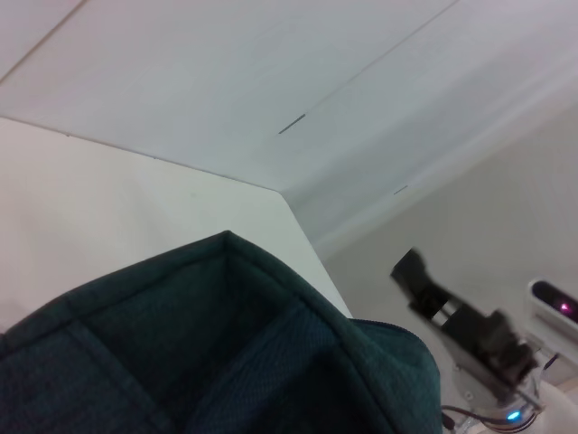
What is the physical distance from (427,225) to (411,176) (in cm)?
32.8

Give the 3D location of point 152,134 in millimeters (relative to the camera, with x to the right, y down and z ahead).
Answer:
(-136, -89, 572)

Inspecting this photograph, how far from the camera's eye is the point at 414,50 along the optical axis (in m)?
0.69

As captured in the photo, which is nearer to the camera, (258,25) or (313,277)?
(258,25)

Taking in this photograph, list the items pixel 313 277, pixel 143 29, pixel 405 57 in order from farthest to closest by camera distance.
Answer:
pixel 313 277, pixel 405 57, pixel 143 29

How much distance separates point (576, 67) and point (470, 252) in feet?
1.92

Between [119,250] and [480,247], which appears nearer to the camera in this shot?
[119,250]

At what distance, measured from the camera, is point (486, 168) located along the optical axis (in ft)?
5.00

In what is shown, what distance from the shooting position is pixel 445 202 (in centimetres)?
155.9

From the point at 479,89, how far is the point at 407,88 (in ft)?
0.75

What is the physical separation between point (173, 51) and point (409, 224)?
1225 mm

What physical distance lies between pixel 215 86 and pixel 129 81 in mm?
97

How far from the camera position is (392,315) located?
1.62 meters

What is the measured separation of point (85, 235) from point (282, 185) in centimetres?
50.2

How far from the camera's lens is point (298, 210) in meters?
1.09

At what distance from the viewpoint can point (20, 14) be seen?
14.07 inches

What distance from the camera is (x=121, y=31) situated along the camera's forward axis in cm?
41.6

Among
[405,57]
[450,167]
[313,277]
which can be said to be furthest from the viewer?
[450,167]

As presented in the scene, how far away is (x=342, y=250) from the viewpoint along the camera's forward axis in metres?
1.65

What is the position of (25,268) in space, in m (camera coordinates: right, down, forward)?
(-0.175, 0.033, 0.377)

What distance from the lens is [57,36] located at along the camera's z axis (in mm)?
390

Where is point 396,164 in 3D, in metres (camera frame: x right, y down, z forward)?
(0.234, -0.115, 1.136)

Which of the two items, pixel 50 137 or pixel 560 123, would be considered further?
pixel 560 123
